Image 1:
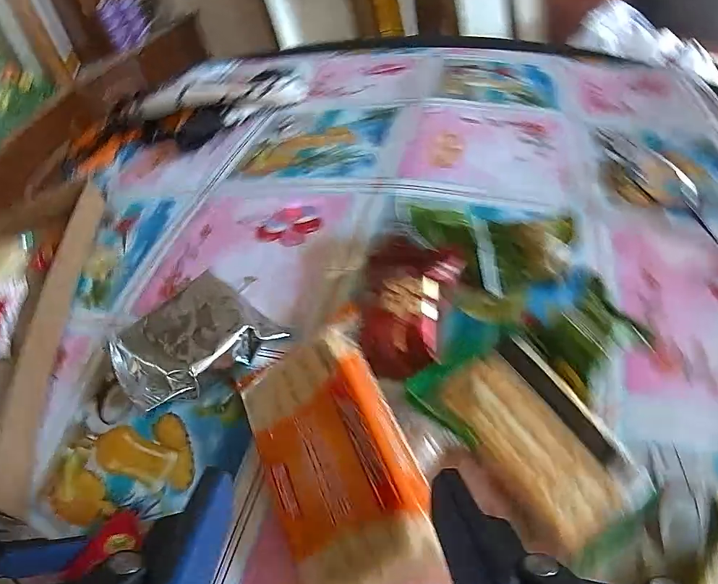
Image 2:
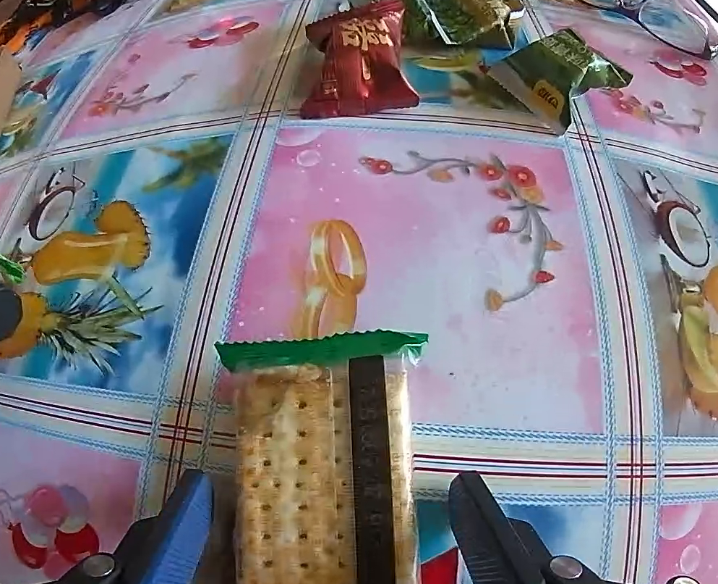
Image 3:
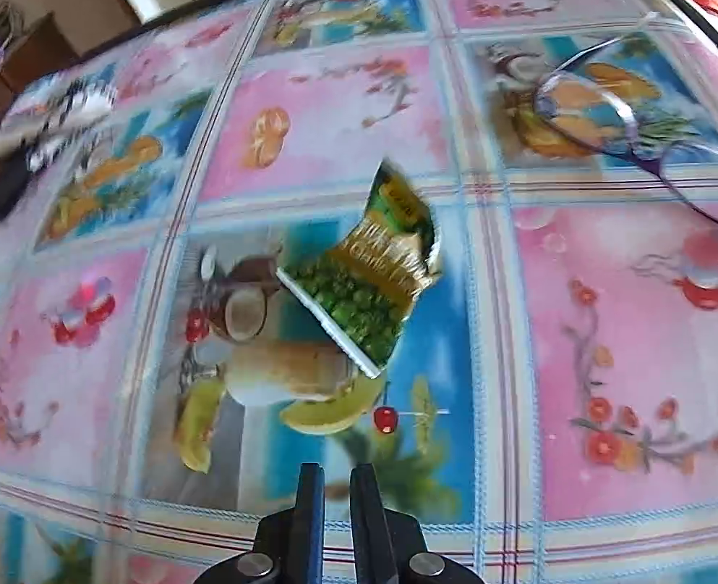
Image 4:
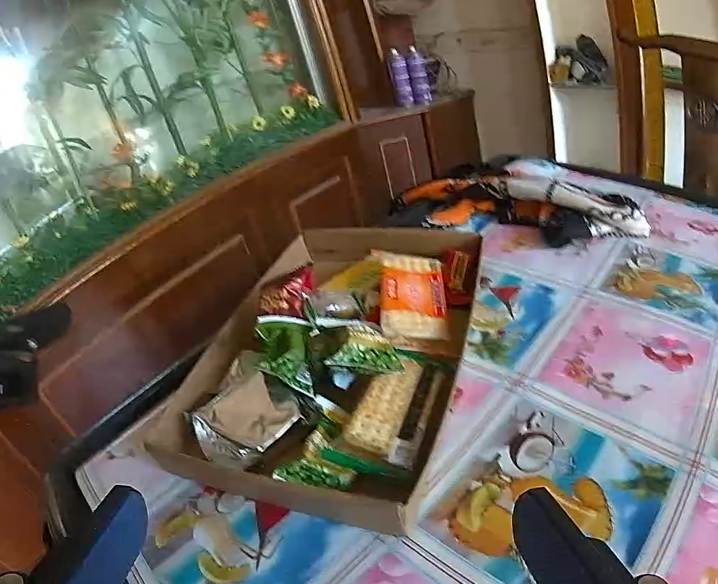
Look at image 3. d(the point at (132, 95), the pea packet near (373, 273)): 0.313m
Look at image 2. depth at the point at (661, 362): 0.130m
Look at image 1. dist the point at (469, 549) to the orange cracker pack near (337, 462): 0.078m
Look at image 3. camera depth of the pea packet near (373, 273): 0.149m
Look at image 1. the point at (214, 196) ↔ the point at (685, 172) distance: 0.386m
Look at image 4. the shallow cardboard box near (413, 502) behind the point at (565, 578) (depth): 0.148m
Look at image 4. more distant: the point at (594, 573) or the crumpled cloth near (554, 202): the crumpled cloth near (554, 202)
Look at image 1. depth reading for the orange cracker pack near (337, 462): 0.153m
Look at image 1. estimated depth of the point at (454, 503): 0.097m
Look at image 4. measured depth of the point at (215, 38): 1.106m
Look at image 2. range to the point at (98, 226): 0.178m
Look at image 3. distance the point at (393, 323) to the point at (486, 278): 0.045m
